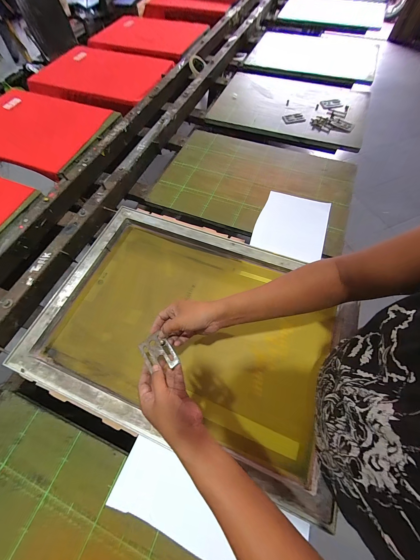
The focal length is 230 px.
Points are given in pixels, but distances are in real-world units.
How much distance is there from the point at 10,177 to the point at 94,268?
807 mm

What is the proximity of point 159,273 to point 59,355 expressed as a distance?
0.28 m

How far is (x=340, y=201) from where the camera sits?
2.226 feet

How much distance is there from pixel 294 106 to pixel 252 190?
1.671 ft

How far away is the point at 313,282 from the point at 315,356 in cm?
18.3

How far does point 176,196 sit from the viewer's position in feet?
2.33

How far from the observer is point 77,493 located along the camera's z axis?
396mm

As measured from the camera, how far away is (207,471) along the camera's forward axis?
0.29 meters

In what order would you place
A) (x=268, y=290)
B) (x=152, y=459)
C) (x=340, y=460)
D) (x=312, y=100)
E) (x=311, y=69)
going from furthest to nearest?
1. (x=311, y=69)
2. (x=312, y=100)
3. (x=152, y=459)
4. (x=268, y=290)
5. (x=340, y=460)

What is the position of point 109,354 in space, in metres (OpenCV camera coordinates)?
(-0.220, 0.163, 0.495)

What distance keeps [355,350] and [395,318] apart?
0.10 metres

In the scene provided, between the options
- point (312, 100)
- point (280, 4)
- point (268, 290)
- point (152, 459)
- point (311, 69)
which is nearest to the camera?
point (268, 290)

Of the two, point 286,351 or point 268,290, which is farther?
point 286,351

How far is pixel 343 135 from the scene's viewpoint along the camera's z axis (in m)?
0.83

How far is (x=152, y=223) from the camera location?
0.63m

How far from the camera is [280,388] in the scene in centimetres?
45.7

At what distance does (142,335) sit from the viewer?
1.708 feet

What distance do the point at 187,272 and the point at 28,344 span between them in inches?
14.77

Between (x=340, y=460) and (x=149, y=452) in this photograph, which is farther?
(x=149, y=452)

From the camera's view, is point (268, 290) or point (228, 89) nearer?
point (268, 290)

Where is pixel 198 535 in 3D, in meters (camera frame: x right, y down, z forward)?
(-0.019, 0.426, 0.377)

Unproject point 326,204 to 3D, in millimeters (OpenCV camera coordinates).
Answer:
(346, -224, 672)

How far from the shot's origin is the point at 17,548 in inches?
14.30
